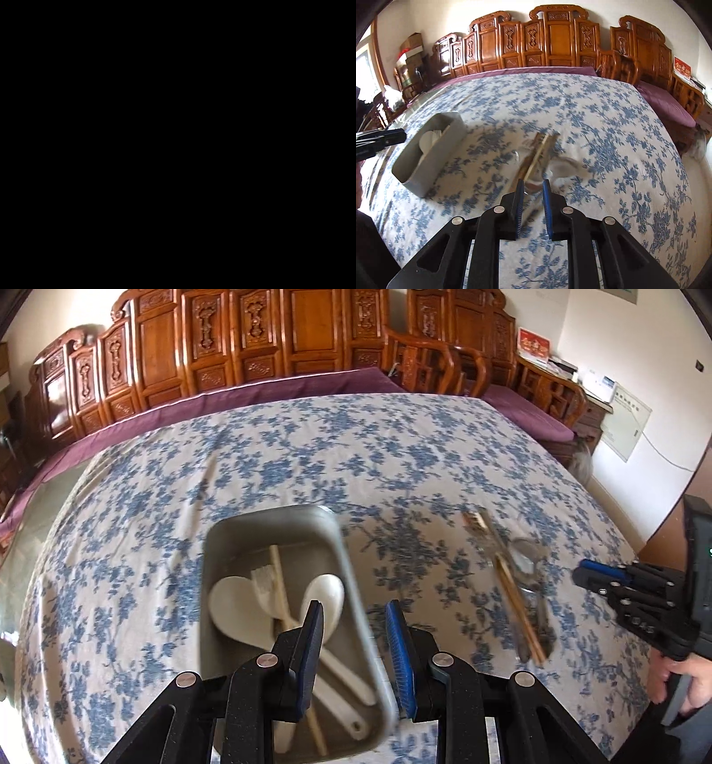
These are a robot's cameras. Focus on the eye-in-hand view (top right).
Straight-line distance, point (487, 234) to the metal spoon @ (565, 166): 178 mm.
The picture puts point (539, 94) at a depth of 403 mm.
Point (473, 187) and point (485, 76) sit about 1155 mm from each other.
As for the metal spoon @ (565, 166) and point (487, 234), the farther away is the metal spoon @ (565, 166).
Point (553, 151) lies at a distance from point (465, 50) of about 1632 mm.
Subtracting the depth of point (631, 91) from that of point (465, 50) gives 688 mm.
Relative to the camera, point (473, 187) sits at a depth of 207 mm.
